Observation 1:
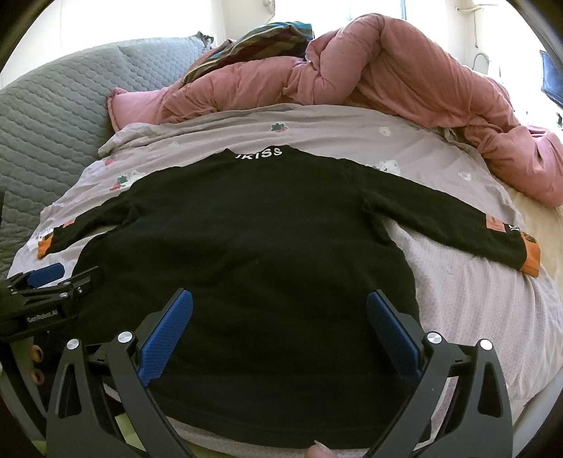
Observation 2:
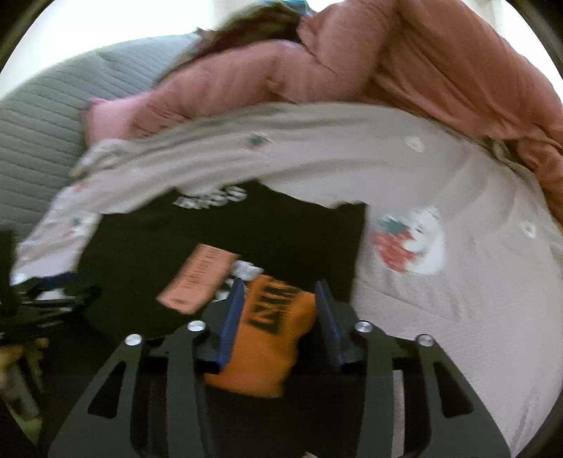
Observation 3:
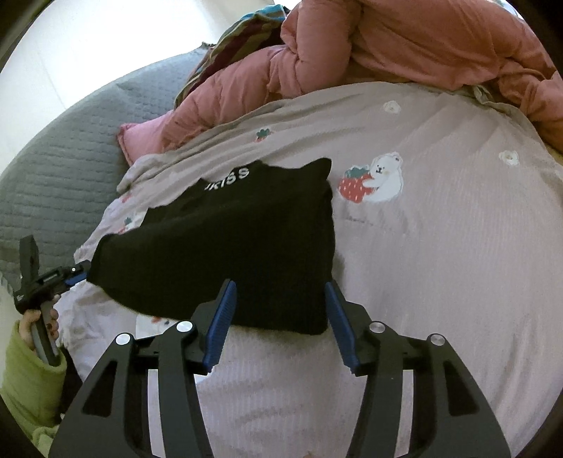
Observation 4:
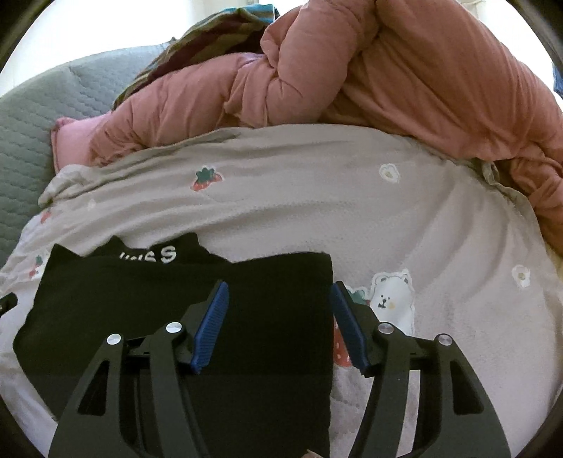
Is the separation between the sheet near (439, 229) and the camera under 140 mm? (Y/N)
N.
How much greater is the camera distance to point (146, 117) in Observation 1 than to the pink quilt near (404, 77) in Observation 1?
220 mm.
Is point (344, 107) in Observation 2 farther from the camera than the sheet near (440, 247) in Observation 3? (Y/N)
Y.
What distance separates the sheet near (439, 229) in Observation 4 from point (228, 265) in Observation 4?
232 mm.
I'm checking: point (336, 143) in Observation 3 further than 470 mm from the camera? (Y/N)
N.
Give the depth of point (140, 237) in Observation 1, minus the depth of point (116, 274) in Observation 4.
45 mm.
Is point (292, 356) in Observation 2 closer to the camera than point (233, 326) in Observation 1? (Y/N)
Y.
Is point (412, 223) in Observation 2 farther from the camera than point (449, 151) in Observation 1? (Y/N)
N.
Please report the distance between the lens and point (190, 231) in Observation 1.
255 mm.
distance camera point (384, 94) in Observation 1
512 mm.
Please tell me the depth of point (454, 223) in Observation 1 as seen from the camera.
235 mm.
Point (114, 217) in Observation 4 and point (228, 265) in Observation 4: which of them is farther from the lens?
Point (114, 217) in Observation 4.
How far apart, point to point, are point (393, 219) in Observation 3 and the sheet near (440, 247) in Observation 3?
57 mm.
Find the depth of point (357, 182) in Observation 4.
274 mm.
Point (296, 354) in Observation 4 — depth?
129 mm.
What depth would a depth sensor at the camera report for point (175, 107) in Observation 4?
354 mm.
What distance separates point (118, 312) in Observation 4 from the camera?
162 mm.
